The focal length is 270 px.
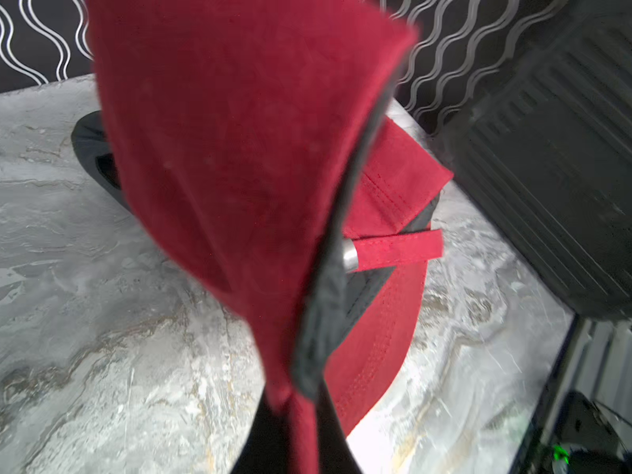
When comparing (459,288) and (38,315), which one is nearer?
(38,315)

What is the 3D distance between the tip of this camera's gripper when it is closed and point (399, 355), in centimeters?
13.0

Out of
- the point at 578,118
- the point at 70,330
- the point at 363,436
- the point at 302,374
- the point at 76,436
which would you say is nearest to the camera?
the point at 302,374

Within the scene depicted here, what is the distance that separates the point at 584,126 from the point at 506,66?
12.0 cm

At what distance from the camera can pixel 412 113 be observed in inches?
23.62

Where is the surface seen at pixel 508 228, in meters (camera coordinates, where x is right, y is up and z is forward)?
(0.321, 0.014, 0.469)

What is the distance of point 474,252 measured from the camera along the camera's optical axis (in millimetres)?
452

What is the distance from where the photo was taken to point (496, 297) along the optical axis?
429 mm

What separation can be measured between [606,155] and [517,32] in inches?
8.38

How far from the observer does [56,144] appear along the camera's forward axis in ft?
0.959

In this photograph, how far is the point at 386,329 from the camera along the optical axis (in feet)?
0.633

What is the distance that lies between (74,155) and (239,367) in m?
0.304

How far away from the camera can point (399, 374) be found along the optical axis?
0.334 metres

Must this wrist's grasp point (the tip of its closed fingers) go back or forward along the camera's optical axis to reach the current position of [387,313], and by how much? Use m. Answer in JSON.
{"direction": "forward", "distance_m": 0.094}

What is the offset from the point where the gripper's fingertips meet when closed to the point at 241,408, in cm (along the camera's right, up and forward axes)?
(-6.9, -11.3, 16.9)

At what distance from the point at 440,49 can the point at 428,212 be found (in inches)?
19.24

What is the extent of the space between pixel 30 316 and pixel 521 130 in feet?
2.025

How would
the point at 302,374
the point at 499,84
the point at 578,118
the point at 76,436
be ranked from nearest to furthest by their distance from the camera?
the point at 302,374
the point at 76,436
the point at 578,118
the point at 499,84

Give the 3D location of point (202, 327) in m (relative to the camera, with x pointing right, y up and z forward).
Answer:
(-0.122, -0.090, 0.279)

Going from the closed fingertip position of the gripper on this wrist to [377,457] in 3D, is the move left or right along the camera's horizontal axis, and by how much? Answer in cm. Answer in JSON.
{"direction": "right", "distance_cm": 6.9}

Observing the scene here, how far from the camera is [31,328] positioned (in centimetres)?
23.0

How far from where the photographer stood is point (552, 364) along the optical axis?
16.37 inches

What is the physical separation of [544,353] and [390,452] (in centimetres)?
28.6

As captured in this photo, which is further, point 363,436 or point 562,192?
point 562,192

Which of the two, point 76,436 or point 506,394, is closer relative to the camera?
point 76,436

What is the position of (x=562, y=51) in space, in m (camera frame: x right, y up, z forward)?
(0.293, 0.208, 0.328)

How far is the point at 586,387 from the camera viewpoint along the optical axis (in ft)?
1.376
